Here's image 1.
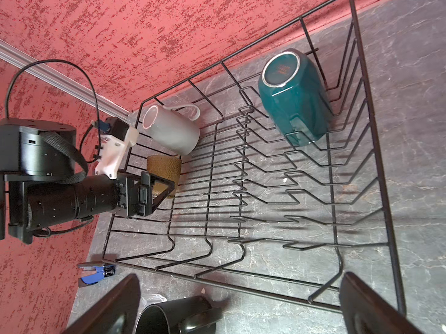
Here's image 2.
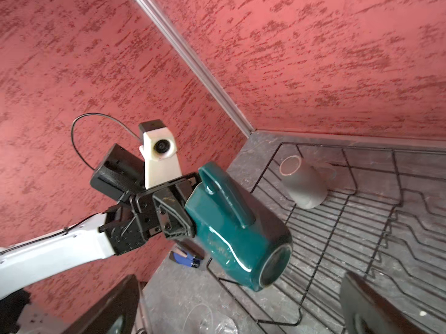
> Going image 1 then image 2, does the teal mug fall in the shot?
yes
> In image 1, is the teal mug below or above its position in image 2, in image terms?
above
